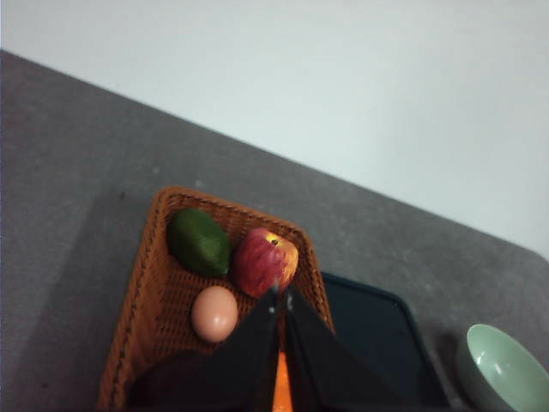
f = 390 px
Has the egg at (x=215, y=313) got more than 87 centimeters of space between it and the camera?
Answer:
no
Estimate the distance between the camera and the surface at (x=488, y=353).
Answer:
around 55 centimeters
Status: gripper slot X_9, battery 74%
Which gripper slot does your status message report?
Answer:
X_9
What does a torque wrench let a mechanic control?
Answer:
It lets a mechanic control how tightly a bolt or nut is turned.
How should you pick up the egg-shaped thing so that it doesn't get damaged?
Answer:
Grip it gently and lift slowly
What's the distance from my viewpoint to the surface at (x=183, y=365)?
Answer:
around 28 centimeters
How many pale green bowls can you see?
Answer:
There is one pale green bowl.
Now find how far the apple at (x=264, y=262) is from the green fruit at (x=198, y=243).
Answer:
around 7 centimeters
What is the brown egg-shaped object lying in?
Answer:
A brown woven basket
